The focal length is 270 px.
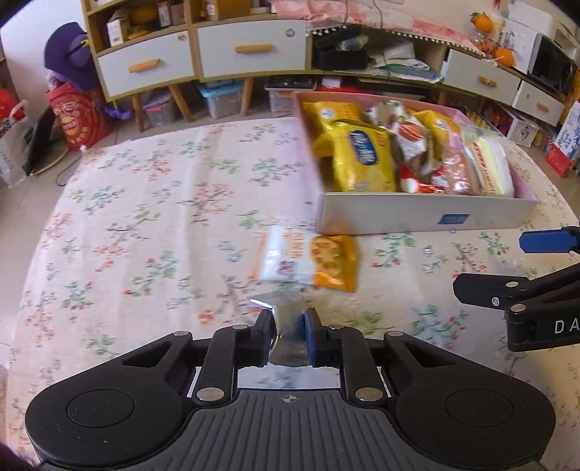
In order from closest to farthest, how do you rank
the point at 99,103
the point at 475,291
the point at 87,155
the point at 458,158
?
the point at 475,291 → the point at 458,158 → the point at 87,155 → the point at 99,103

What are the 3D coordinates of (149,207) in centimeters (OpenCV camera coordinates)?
(-14.3, -4.3, 24.5)

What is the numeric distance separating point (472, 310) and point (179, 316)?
0.744 ft

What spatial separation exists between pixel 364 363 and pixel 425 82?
1.136 meters

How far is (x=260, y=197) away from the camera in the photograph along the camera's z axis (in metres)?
0.251

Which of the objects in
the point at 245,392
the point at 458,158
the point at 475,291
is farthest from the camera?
the point at 458,158

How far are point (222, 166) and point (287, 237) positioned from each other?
13.0 centimetres

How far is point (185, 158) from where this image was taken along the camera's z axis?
0.288m

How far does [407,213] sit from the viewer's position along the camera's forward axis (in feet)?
0.662

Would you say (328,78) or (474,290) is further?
(328,78)

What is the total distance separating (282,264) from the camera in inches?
7.78

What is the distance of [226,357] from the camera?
0.079 m

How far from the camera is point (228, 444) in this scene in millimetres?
43

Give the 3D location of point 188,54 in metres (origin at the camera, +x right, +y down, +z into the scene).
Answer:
(-0.351, -0.668, 0.697)

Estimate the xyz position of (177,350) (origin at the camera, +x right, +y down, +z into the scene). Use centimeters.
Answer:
(-3.8, 3.3, 8.1)

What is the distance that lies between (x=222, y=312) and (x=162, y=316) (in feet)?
0.156

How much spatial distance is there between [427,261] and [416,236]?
0.027m

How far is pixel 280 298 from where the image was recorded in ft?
0.471

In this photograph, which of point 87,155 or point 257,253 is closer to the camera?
point 257,253

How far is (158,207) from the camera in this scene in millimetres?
244

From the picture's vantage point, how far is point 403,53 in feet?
2.568

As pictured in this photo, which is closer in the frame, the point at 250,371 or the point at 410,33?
the point at 250,371

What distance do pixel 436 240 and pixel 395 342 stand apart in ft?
0.543
